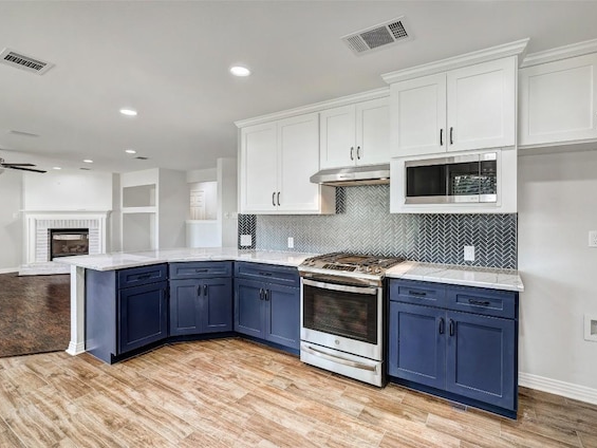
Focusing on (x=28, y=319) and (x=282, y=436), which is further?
(x=28, y=319)

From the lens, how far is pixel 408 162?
100 inches

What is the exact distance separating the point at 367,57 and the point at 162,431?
2872mm

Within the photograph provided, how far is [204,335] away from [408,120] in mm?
2982

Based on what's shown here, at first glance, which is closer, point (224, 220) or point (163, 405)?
point (163, 405)

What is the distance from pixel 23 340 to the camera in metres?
3.58

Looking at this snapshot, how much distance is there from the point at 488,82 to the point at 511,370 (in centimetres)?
197

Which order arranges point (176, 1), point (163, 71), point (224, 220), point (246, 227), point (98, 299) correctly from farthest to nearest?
point (224, 220)
point (246, 227)
point (98, 299)
point (163, 71)
point (176, 1)

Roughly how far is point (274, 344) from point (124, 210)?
7176 millimetres

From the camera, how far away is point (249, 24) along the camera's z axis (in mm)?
1898

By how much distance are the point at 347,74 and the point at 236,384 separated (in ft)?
8.77

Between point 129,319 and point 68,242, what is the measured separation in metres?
6.77

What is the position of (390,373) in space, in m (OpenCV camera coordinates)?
(0.73, 1.19, 2.49)

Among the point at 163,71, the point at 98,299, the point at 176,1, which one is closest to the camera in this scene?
the point at 176,1

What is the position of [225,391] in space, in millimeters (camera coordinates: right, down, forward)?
(-564, 1308, 2508)

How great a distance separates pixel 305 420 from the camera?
2.14m

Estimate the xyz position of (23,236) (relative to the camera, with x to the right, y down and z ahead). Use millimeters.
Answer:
(-6484, 289, 7847)

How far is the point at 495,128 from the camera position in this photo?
7.16 feet

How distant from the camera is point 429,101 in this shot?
2432 millimetres

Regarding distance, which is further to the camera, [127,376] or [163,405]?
[127,376]

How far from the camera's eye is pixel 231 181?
600 centimetres

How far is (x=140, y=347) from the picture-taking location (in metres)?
3.16

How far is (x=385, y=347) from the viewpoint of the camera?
8.23 feet
